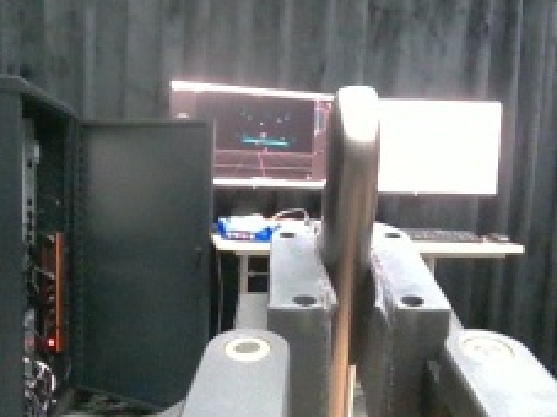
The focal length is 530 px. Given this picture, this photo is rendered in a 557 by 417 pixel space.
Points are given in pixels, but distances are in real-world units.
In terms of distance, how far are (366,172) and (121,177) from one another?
1.773 meters

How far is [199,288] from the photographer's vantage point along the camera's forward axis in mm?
1653

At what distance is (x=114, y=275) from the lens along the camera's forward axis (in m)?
1.820

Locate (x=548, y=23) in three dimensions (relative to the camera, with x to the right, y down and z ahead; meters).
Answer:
(1.203, -0.824, 2.393)

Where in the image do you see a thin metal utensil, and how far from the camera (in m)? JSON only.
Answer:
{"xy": [349, 199], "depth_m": 0.090}

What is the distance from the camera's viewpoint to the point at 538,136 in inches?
95.14

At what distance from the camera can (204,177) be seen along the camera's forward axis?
1625mm

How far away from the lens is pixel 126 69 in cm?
193.6

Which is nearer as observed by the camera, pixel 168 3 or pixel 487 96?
pixel 168 3

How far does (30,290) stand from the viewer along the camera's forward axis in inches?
71.50

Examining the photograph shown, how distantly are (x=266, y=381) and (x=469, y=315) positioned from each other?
253.0cm

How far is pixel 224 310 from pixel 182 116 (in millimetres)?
742

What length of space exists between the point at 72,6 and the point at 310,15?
34.25 inches

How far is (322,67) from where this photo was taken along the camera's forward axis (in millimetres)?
2127

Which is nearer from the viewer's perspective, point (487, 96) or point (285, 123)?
point (285, 123)

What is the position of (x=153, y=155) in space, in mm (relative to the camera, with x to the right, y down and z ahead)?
(-399, -166, 1710)

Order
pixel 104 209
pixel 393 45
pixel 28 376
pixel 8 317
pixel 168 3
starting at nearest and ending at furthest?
pixel 8 317
pixel 28 376
pixel 104 209
pixel 168 3
pixel 393 45

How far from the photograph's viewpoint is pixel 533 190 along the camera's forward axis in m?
2.430
